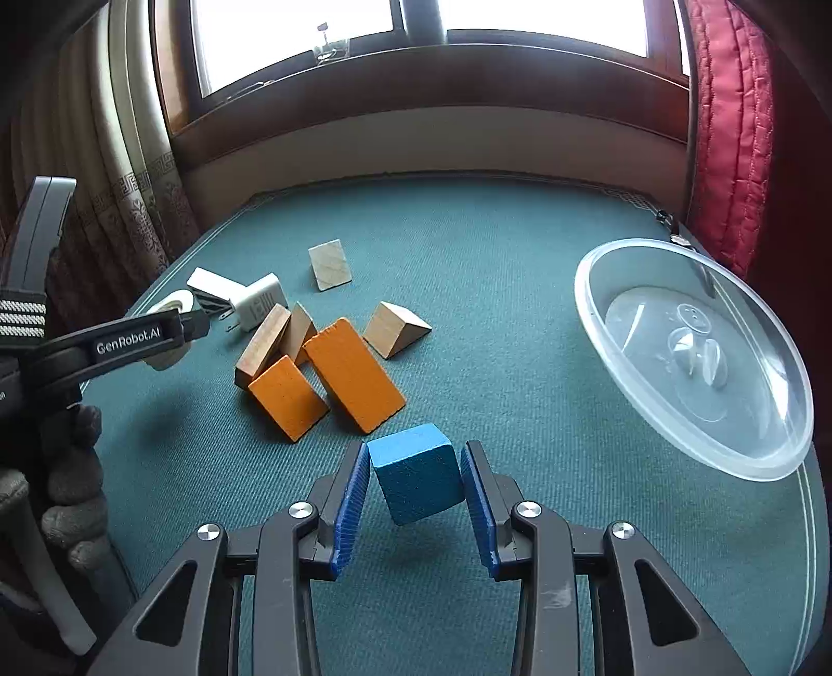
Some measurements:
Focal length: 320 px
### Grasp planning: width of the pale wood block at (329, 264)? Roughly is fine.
approx. 32mm

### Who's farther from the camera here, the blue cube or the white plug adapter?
the white plug adapter

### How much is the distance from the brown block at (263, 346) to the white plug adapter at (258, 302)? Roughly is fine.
approx. 62mm

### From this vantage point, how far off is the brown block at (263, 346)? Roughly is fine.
approx. 191mm

